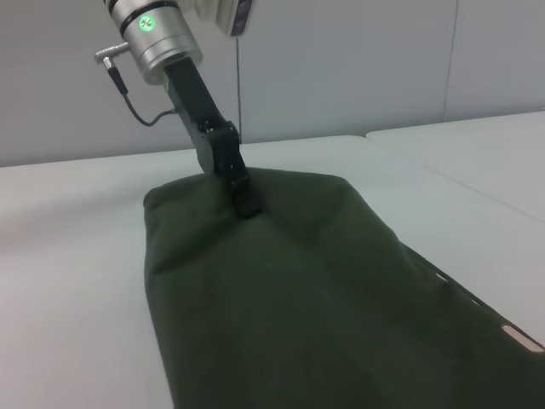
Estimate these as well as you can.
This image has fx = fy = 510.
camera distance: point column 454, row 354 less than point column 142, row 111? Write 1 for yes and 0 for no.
1
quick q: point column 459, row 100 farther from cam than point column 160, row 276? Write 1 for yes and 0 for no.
1
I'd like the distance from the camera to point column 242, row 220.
19.6 inches
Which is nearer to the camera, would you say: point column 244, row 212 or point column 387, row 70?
point column 244, row 212
